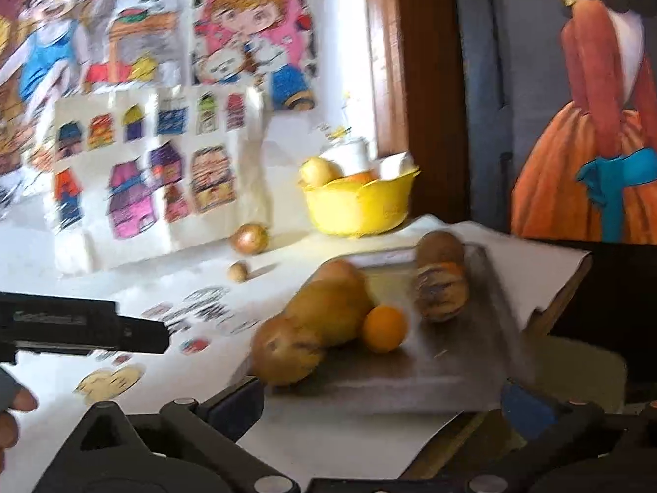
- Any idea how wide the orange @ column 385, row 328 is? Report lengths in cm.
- 3.3 cm.
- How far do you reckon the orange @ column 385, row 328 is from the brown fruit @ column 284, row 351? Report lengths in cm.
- 7.5 cm.
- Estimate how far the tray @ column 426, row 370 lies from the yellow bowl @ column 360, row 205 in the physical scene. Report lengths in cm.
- 35.7 cm.
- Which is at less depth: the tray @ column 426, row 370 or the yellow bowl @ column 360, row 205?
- The tray.
